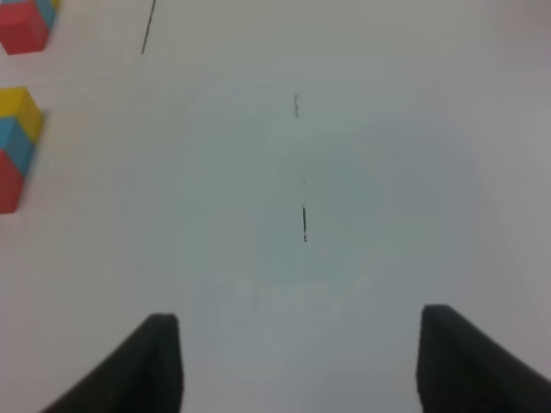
Q1. Determine whether the point at (209, 59) is positioned farther from the camera than the point at (213, 273).
A1. yes

Q2. Range to the point at (118, 17)? Report lengths in m. Round it.
A2. 0.58 m

Q3. what depth is the point at (71, 323) at
Report lengths in m. Round it.
A3. 0.36 m

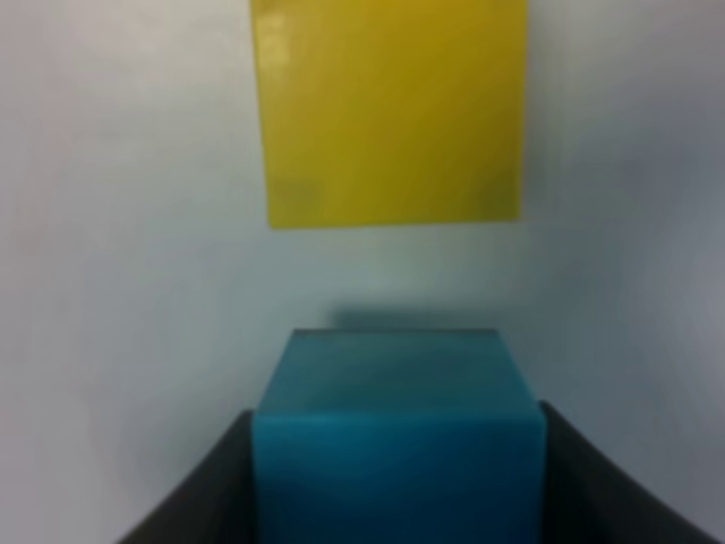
Q4. Determine whether the point at (613, 18) is positioned farther from the camera than the point at (402, 434).
A4. yes

Q5. Range to the point at (642, 81)? Report lengths in m. Round it.
A5. 0.14 m

Q6. what depth is the point at (163, 132) at
Report lengths in m. Round it.
A6. 0.14 m

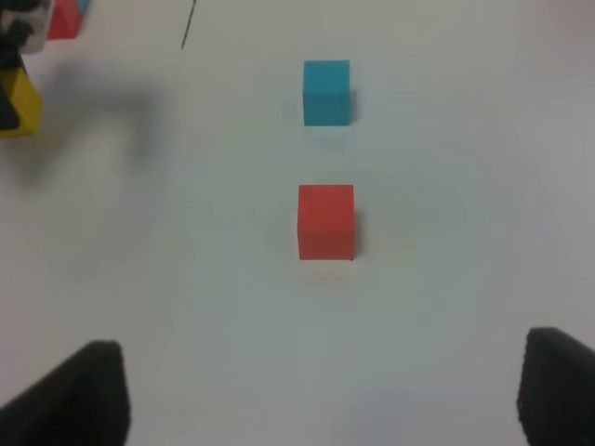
Q7. Determine whether the point at (95, 58) is positioned farther from the camera than the point at (561, 316).
A7. yes

Q8. Range to the point at (88, 246)? Report lengths in m. Round it.
A8. 0.40 m

Q9. what depth is the point at (244, 91) at
Report lengths in m. Round it.
A9. 0.49 m

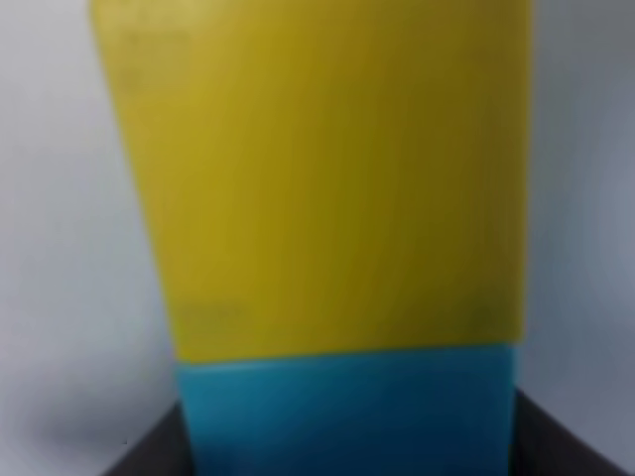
Q10. Determine whether the point at (389, 68) is positioned farther from the camera than the point at (577, 78).
A10. no

Q11. Range to the point at (233, 226)? Report lengths in m. Round it.
A11. 0.07 m

Q12. what depth is the point at (373, 85) at
Report lengths in m. Round it.
A12. 0.07 m

